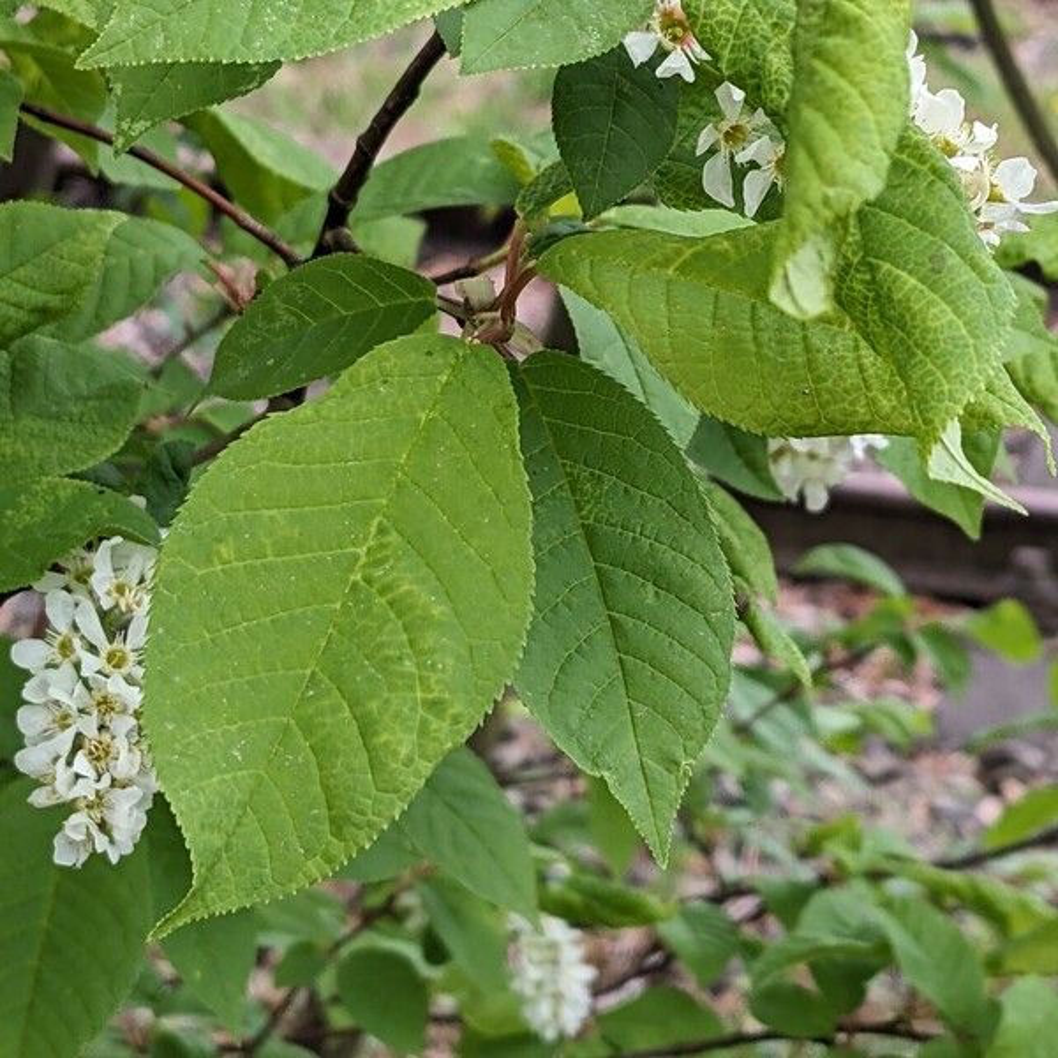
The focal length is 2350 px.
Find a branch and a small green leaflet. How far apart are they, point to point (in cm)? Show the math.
Branch: at (173, 173), depth: about 47.8 cm
Small green leaflet: at (335, 618), depth: about 35.7 cm
Offset across the image: about 9.6 cm
Depth offset = 47.8 - 35.7 = 12.1 cm
Distance = sqrt(offset across the image^2 + depth offset^2) = sqrt(9.6^2 + 12.1^2) = 15.4 cm
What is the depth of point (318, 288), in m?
0.402
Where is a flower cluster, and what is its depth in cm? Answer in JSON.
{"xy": [89, 699], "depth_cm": 42.7}
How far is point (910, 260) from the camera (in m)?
0.337
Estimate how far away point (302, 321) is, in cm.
40.3
